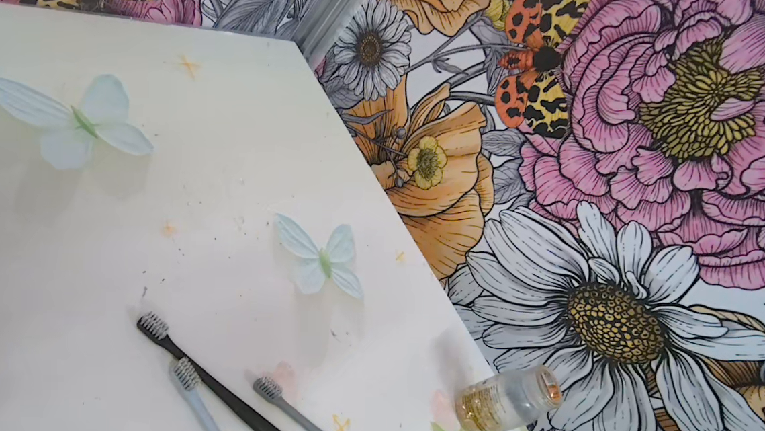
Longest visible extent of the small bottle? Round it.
4 inches
